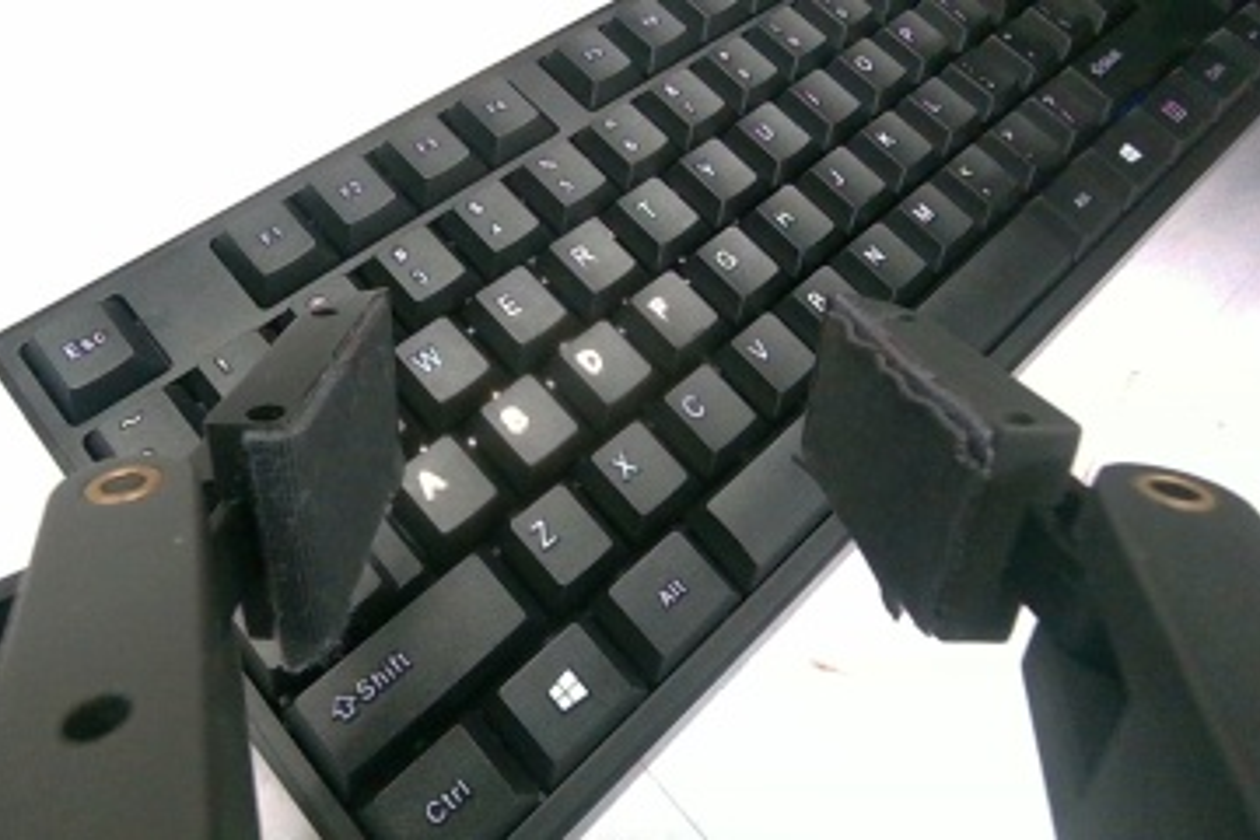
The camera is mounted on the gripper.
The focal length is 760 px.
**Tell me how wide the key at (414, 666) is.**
Approx. 1.6 cm.

